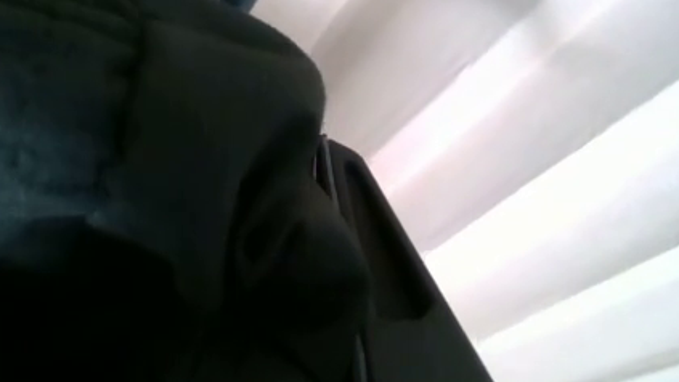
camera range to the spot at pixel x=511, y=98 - 541 mm
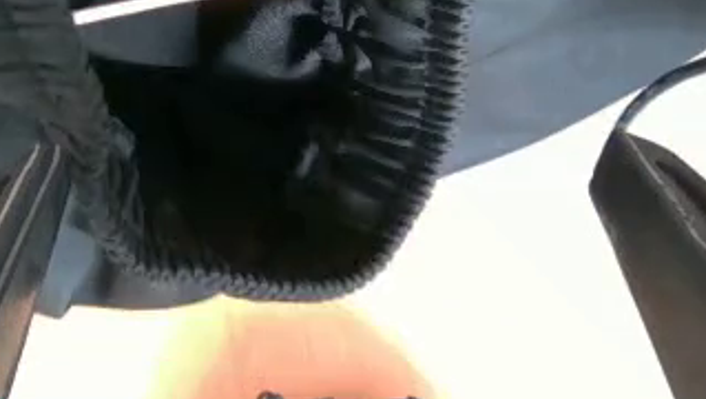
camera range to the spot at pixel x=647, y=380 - 1370 mm
